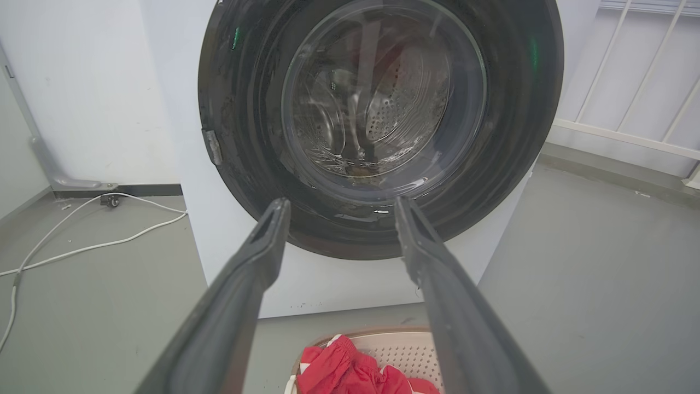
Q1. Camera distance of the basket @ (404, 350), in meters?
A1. Around 0.485 meters.

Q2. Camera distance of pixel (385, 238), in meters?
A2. Around 0.496 meters.

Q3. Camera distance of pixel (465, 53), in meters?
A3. Around 0.380 meters.

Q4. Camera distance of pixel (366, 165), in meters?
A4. Around 0.503 meters.

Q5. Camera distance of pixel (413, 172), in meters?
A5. Around 0.503 meters.

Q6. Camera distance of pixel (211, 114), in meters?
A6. Around 0.340 meters.

